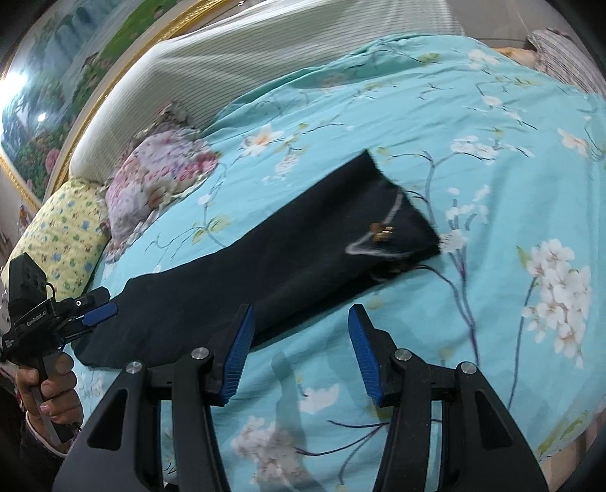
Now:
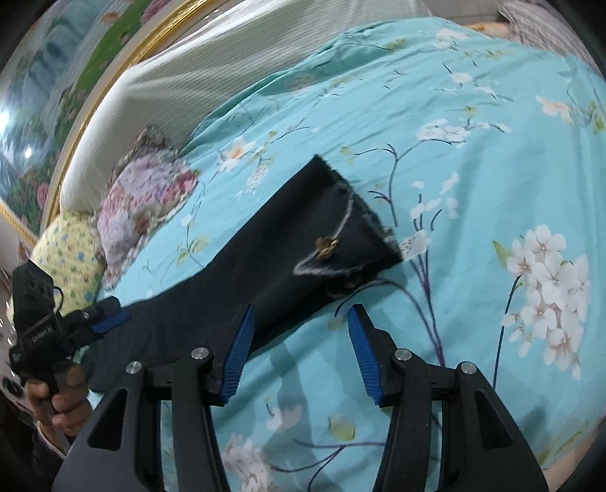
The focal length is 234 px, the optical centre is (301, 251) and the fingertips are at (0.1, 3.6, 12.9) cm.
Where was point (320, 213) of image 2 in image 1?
[364, 205]
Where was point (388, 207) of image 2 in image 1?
[426, 207]
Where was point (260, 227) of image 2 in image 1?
[301, 210]
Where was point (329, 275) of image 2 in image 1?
[385, 257]
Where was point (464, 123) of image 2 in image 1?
[493, 143]
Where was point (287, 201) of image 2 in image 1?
[335, 188]
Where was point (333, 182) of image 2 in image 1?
[379, 177]
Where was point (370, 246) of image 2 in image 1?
[420, 235]
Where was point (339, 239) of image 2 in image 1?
[393, 226]
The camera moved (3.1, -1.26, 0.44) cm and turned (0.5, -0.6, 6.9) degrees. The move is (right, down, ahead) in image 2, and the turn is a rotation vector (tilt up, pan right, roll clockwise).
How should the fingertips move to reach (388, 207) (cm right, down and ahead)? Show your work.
Match in image 1: (426, 207)
Lens distortion: too large to triangulate
Estimated depth ≈ 15.2 cm
Right of the camera ≈ 6.0 cm
Down from the camera ≈ -3.0 cm
Offset = (right, down, depth) − fingertips = (6.0, -3.0, 15.2) − (0.1, 3.6, 12.9) = (5.9, -6.6, 2.3) cm
Between the fingers? no
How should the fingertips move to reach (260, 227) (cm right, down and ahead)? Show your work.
Match in image 1: (301, 210)
Lens distortion: small
Corrected for the turn = (301, 210) rotated by (-0.5, 0.6, -6.9) degrees = (299, 212)
Disparity in x = 299 − 260 = 39 px
Pixels from centre = 299 − 301 = -2 px
Depth = (focal length × move right − pixels from centre × move ahead) ÷ disparity = (234 × 3.1 − (-2) × 0.44) ÷ 39 = (725.4 − (-0.88)) ÷ 39 = 726.28 ÷ 39 = 18.6 cm
Right of the camera = (x − centre x) × depth ÷ focal length = (260 − 301) × 18.6 ÷ 234 = -3.3 cm
Down from the camera = (y − centre y) × depth ÷ focal length = (227 − 251) × 18.6 ÷ 234 = -1.9 cm
Offset = (right, down, depth) − fingertips = (-3.3, -1.9, 18.6) − (0.1, 3.6, 12.9) = (-3.4, -5.5, 5.7) cm
Between the fingers? no
